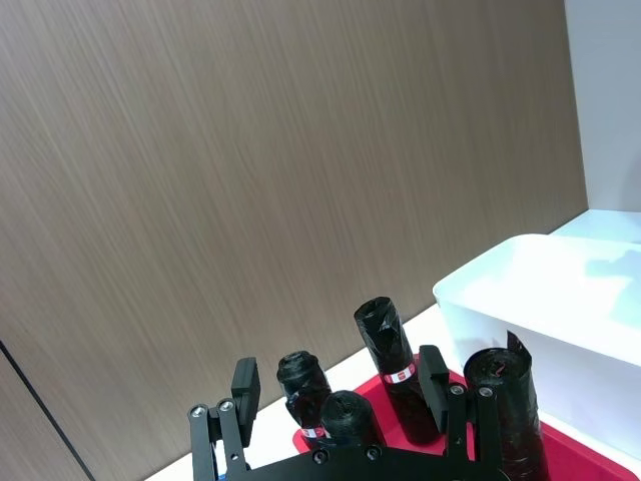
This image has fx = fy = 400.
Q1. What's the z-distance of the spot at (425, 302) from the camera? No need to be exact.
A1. Estimated at 68 centimeters.

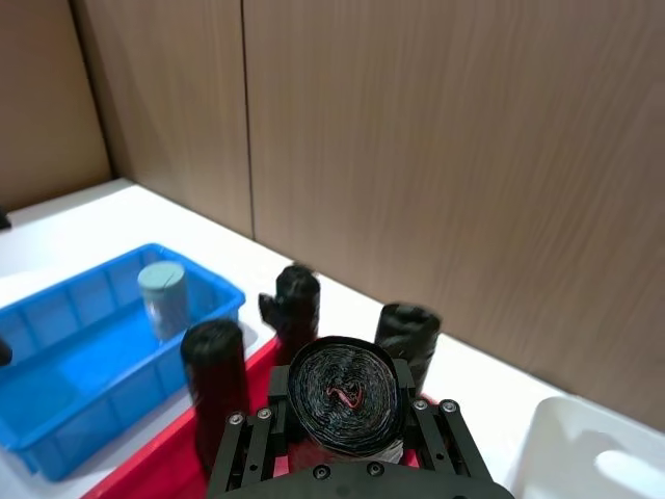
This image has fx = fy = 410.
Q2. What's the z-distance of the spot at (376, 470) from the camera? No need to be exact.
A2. Estimated at 11 centimeters.

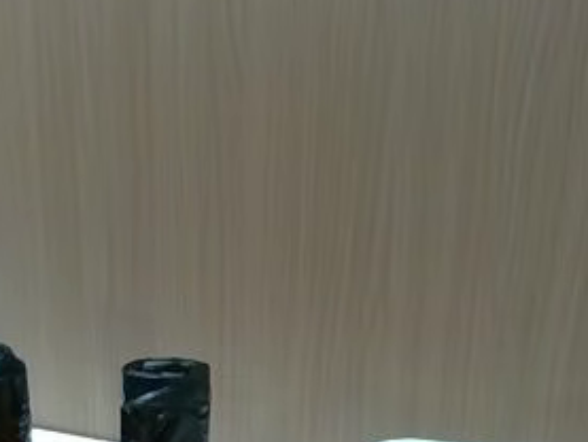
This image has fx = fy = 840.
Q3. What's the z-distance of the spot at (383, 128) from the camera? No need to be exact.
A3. Estimated at 55 centimeters.

